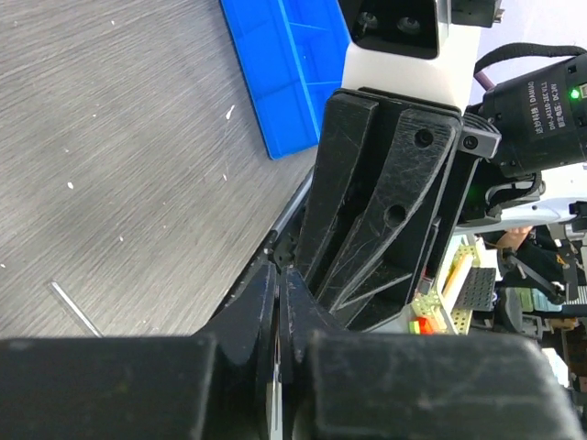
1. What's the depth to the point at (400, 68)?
16.8 centimeters
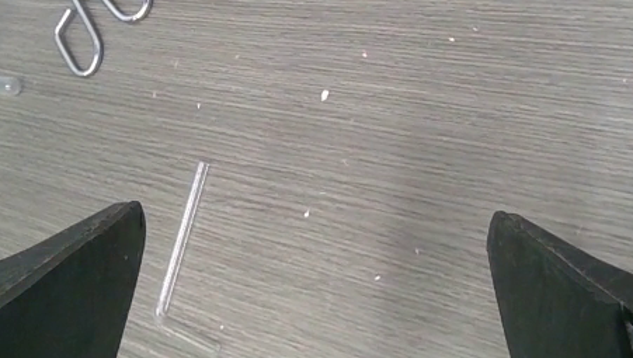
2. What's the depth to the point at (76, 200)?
38.7 centimeters
